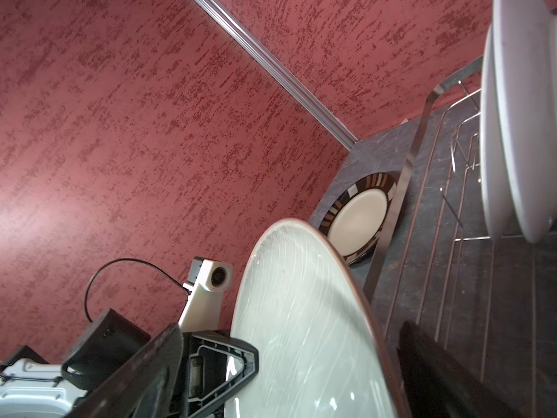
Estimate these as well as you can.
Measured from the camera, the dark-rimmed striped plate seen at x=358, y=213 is 48.8 cm away.
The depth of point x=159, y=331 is 68.0 cm.
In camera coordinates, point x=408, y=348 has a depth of 8.4 cm.
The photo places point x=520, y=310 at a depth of 20.5 cm.
